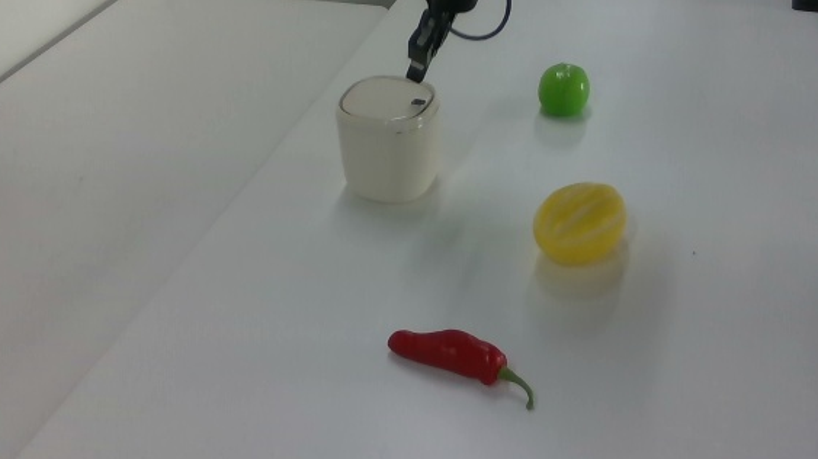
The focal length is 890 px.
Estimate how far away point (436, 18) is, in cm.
105.4
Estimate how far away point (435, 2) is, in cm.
104.4
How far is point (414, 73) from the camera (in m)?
1.144
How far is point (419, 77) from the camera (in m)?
1.148
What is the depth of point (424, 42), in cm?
105.7
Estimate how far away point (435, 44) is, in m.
1.101
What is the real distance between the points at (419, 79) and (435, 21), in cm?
11.0
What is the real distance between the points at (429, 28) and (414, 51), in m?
0.035
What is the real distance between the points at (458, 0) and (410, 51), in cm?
9.0
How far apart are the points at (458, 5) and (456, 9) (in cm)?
0.6
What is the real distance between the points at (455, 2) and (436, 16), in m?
0.030
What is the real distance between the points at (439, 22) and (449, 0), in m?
0.031
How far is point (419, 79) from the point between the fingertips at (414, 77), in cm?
1.1
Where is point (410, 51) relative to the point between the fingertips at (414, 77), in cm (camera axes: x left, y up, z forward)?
0.9, 2.1, -7.4
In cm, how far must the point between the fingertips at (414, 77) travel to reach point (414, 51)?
8.4
